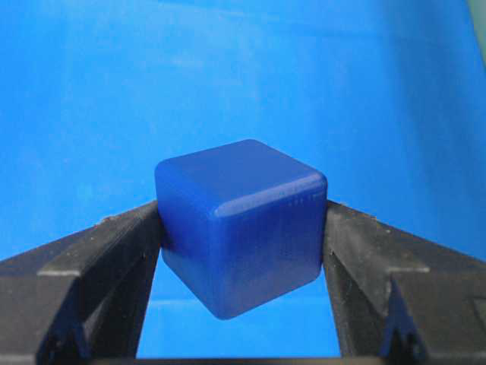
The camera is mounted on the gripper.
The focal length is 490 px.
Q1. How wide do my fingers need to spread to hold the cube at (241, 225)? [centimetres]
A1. My estimate is 5.0 centimetres.

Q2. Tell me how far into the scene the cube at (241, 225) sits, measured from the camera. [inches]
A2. It's 4.7 inches away.

